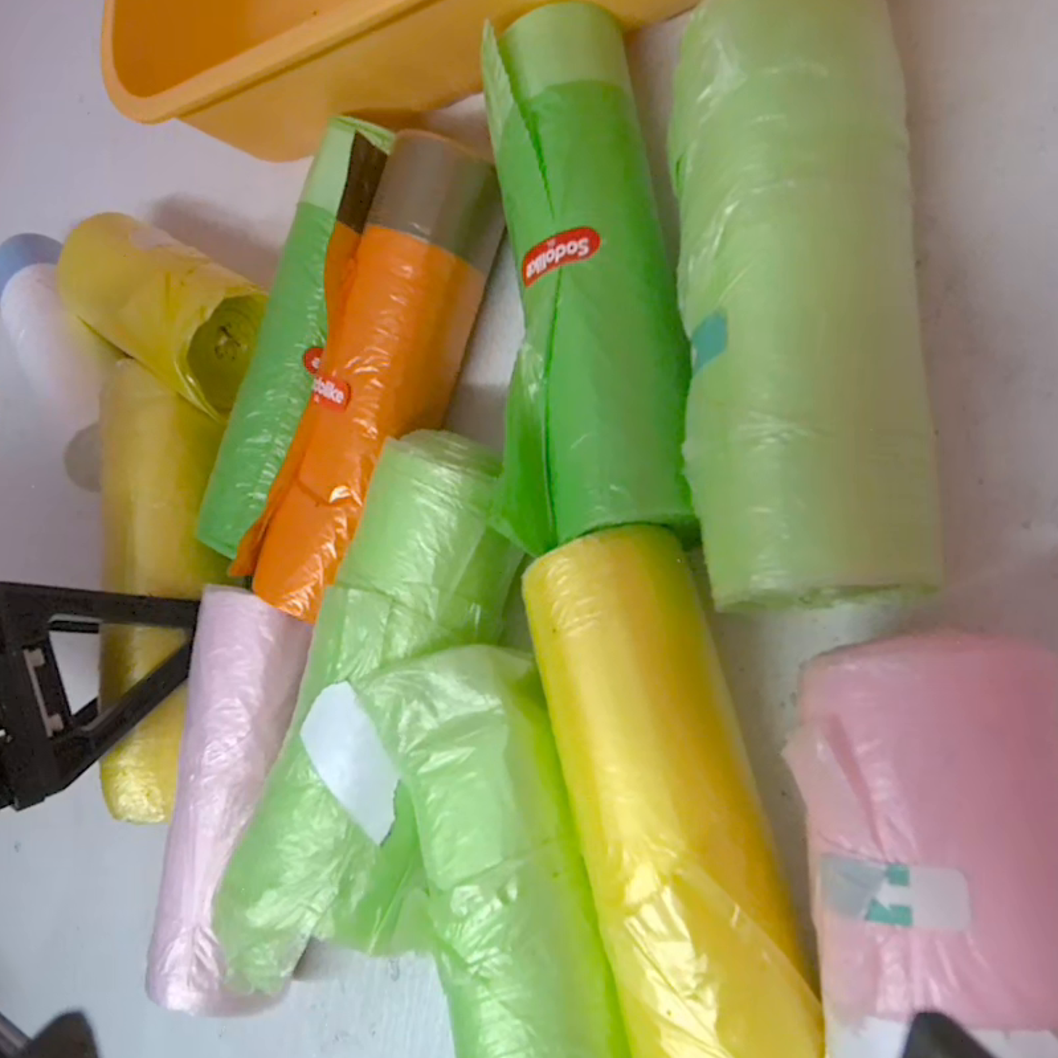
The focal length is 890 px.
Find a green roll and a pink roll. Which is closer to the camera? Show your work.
Green roll: pixel (596, 405), depth ~ 22.8 cm
Pink roll: pixel (931, 752), depth ~ 16.9 cm
Comparison: 16.9 < 22.8
Closer to the camera: pink roll
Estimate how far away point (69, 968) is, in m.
0.409
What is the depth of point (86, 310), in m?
0.391
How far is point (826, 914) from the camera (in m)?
0.178
